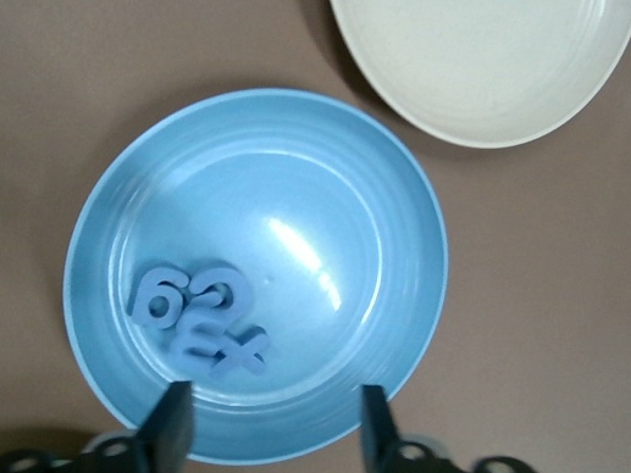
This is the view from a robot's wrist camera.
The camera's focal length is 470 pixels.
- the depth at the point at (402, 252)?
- approximately 0.276 m
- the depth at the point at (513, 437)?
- approximately 0.356 m
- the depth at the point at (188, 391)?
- approximately 0.152 m
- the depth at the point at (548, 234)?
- approximately 0.324 m
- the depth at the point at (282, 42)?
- approximately 0.240 m
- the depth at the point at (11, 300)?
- approximately 0.223 m
